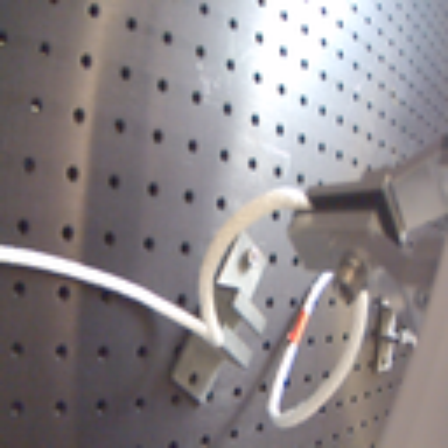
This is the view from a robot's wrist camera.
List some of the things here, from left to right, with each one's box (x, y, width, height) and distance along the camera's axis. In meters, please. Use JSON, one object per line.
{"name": "white cable", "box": [0, 245, 210, 95], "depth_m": 0.164}
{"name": "silver metal bracket", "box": [172, 234, 94, 168], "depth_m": 0.252}
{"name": "white cable", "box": [304, 273, 28, 42], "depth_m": 0.303}
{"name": "silver metal bracket", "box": [378, 301, 38, 70], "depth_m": 0.369}

